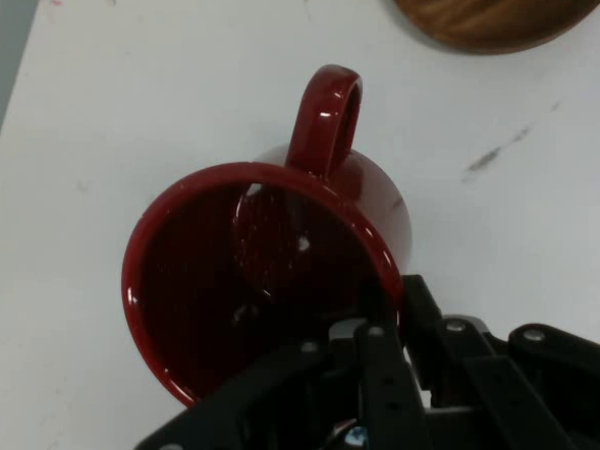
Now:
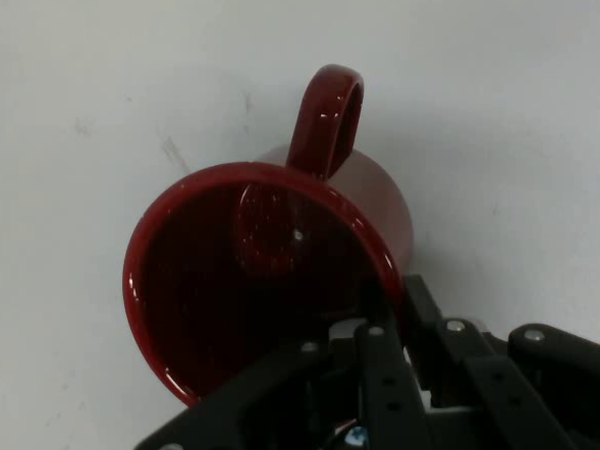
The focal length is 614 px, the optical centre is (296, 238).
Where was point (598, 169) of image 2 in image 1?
[457, 229]
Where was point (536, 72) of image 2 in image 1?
[417, 161]
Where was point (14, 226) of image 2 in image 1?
[24, 259]
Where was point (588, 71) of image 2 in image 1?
[451, 162]
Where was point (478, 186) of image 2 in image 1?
hidden
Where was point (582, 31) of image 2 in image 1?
[448, 134]
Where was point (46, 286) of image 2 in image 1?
[47, 308]
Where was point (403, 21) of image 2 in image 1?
hidden
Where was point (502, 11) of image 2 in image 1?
[396, 118]
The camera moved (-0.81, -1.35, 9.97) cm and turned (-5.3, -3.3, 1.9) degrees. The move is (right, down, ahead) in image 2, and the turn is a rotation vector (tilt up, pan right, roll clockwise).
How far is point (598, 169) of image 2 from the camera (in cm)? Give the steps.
Same point in image 1: (457, 229)
Lens distortion: small
Corrected for the turn = (457, 229) rotated by (5.3, 3.3, -1.9) degrees = (495, 165)
Parallax in x = 495 - 598 = -103 px
Pixels from centre = 495 - 296 = 199 px
Depth = (focal length * move right - pixels from centre * move ahead) / parallax = (614 * (-0.81) - 199 * 9.97) / (-103) = (-497.34 - 1984.03) / (-103) = -2481.37 / (-103) = 24.1 cm
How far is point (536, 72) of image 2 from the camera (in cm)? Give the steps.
Same point in image 1: (417, 161)
Lens distortion: small
Corrected for the turn = (417, 161) rotated by (5.3, 3.3, -1.9) degrees = (453, 96)
Parallax in x = 453 - 536 = -83 px
Pixels from centre = 453 - 296 = 157 px
Depth = (focal length * move right - pixels from centre * move ahead) / parallax = (614 * (-0.81) - 157 * 9.97) / (-83) = (-497.34 - 1565.29) / (-83) = -2062.63 / (-83) = 24.9 cm
